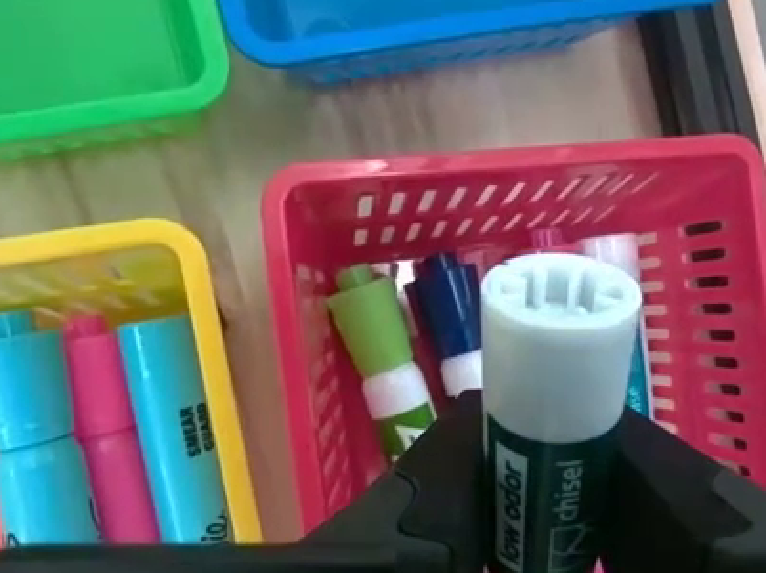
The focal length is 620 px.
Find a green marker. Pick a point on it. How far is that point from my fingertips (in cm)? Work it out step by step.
Where the fingertips would meet: at (533, 409), depth ~ 10.9 cm
Green marker: at (367, 316), depth ~ 16.0 cm
Forward = object depth - fingertip depth = 16.0 - 10.9 = 5.1 cm
Right of the fingertips ~ -3.8 cm
Down from the fingertips ~ -1.5 cm
Total distance = sqrt(forward**2 + right**2 + down**2) = sqrt(5.1**2 + (-3.8)**2 + (-1.5)**2) = 6.5 cm
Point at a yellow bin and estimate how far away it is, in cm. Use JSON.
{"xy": [121, 270], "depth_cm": 12.2}
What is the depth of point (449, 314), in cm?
16.6
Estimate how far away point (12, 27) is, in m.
0.155
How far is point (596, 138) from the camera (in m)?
0.196
